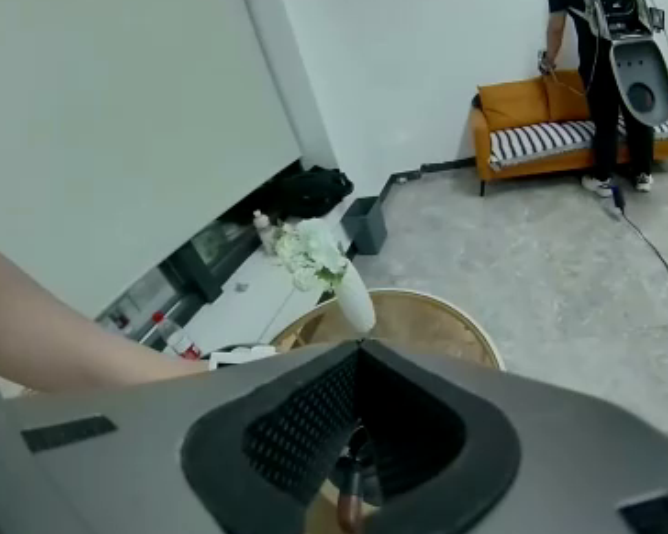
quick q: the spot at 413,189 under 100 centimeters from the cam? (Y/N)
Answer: N
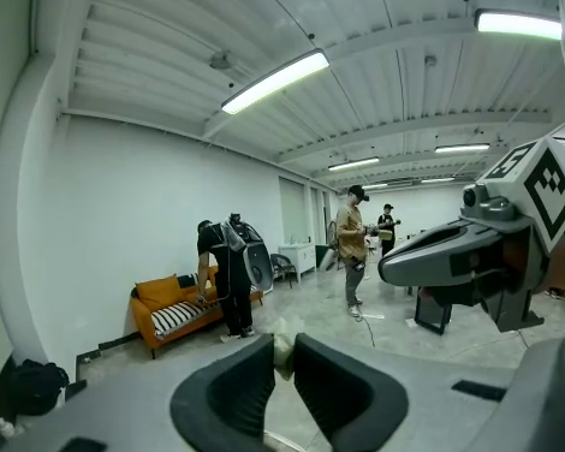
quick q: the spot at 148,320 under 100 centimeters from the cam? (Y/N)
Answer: N
